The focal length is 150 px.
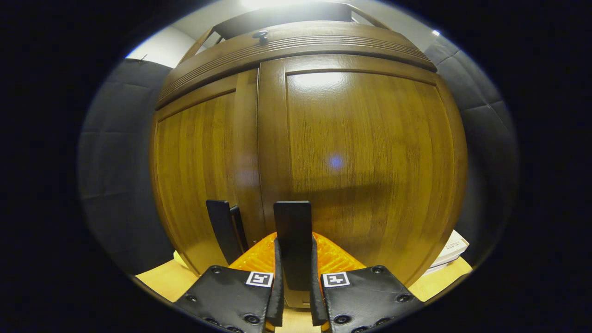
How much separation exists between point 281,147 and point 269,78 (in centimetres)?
9.5

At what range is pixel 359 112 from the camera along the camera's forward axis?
5.01 inches

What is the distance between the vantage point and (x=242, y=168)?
0.151m

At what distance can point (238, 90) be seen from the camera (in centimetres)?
14.9

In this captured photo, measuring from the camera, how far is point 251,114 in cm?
14.6

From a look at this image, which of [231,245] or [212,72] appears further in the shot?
[212,72]

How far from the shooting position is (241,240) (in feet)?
0.450

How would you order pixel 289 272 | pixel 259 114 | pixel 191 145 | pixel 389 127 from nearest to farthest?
pixel 289 272
pixel 389 127
pixel 259 114
pixel 191 145

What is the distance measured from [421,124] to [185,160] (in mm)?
305

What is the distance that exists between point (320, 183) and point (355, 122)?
7.5cm

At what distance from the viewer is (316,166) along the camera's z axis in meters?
0.138

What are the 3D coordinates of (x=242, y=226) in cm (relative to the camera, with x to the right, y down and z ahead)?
(-6.2, 7.3, 14.9)

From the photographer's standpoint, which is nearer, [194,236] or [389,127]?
[389,127]

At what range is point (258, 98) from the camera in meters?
0.142

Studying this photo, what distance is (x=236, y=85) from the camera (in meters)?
0.151

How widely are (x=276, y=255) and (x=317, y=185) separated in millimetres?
80

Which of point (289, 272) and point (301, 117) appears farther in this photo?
point (301, 117)

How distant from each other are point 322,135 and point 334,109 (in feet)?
0.106

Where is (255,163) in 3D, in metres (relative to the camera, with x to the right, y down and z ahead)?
(-0.042, -0.007, 0.148)

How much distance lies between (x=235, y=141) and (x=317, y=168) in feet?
0.308

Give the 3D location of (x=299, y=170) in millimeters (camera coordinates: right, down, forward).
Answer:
(2, 1, 141)

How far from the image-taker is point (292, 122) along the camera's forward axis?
138mm

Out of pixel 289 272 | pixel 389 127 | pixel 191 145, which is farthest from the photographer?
pixel 191 145
